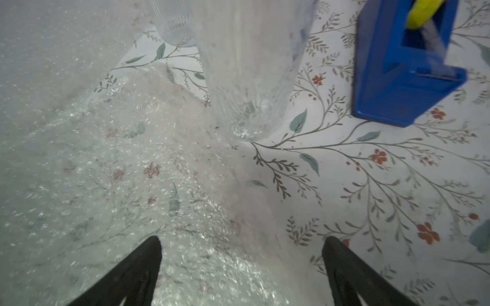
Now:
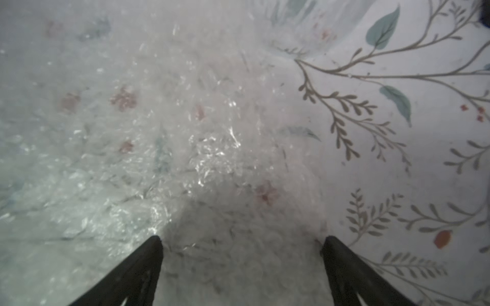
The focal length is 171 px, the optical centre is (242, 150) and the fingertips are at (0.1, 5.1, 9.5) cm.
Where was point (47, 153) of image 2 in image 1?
[104, 206]
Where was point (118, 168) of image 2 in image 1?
[147, 212]
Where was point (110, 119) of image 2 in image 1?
[143, 183]
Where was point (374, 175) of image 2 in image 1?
[300, 207]
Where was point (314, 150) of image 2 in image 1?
[264, 194]
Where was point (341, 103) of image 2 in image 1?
[278, 165]
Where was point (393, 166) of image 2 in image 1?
[311, 201]
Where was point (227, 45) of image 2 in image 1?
[210, 136]
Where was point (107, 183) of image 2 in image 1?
[141, 223]
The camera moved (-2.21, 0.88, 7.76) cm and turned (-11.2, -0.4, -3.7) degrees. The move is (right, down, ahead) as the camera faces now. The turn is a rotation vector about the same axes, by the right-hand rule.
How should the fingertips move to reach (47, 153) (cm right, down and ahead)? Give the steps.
Match in image 1: (104, 206)
Lens distortion: small
With the camera's turn undone = (104, 206) rotated by (11.2, 0.4, 3.7) degrees = (109, 162)
Parallax in x = 109 - 47 = 62 px
Pixels from centre = 109 - 242 = -133 px
Depth = (focal length · move right - pixels from centre · move ahead) / parallax = (171 · (-2.21) - (-133) · 7.76) / 62 = (-377.91 - (-1032.08)) / 62 = 654.17 / 62 = 10.6 cm
Right of the camera = (x - centre x) · depth / focal length = (47 - 242) · 10.6 / 171 = -12.1 cm
Down from the camera = (y - centre y) · depth / focal length = (153 - 150) · 10.6 / 171 = 0.2 cm
Offset = (right, down, depth) - fingertips = (-12.1, 0.2, 10.6) - (0.1, 5.1, 9.5) = (-12.2, -4.9, 1.1) cm
If I closed now, would that point be between the fingertips? no
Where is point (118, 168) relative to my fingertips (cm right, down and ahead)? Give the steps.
Match in image 1: (147, 212)
Lens distortion: small
With the camera's turn undone = (147, 212) rotated by (11.2, 0.4, 3.7) degrees = (150, 170)
Parallax in x = 150 - 118 = 32 px
Pixels from centre = 150 - 242 = -92 px
Depth = (focal length · move right - pixels from centre · move ahead) / parallax = (171 · (-2.21) - (-92) · 7.76) / 32 = (-377.91 - (-713.92)) / 32 = 336.01 / 32 = 10.5 cm
Right of the camera = (x - centre x) · depth / focal length = (118 - 242) · 10.5 / 171 = -7.6 cm
Down from the camera = (y - centre y) · depth / focal length = (168 - 150) · 10.5 / 171 = 1.1 cm
Offset = (right, down, depth) - fingertips = (-7.6, 1.1, 10.5) - (0.1, 5.1, 9.5) = (-7.7, -4.0, 1.0) cm
If I closed now, would that point be between the fingertips? no
